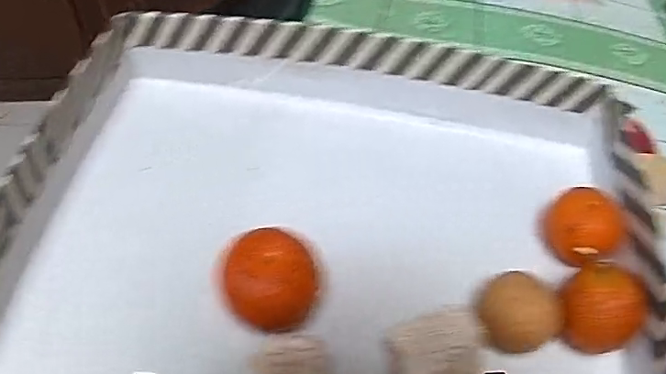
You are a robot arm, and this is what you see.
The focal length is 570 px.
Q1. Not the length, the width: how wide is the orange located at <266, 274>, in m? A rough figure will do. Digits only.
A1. 0.03

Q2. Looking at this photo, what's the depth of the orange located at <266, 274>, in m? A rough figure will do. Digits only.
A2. 0.16

